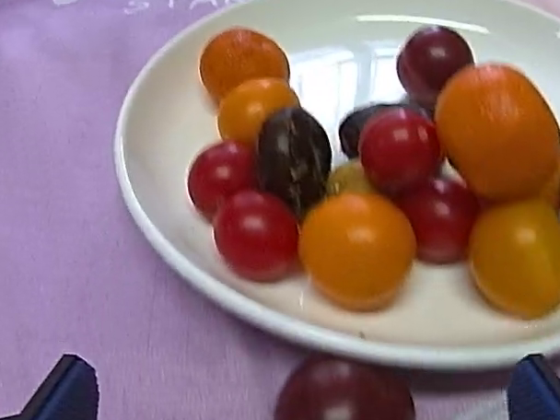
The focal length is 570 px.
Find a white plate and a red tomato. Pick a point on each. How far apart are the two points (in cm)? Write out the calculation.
White plate: pixel (343, 31), depth ≈ 31.2 cm
Red tomato: pixel (255, 231), depth ≈ 18.8 cm
Offset across the image ≈ 11.6 cm
Depth offset = 31.2 - 18.8 = 12.4 cm
Straight-line distance = √(offset across the image² + depth offset²) = √(11.6² + 12.4²) = 17.0 cm
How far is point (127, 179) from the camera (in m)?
0.204
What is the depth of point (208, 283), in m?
0.171
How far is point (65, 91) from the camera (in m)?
0.294
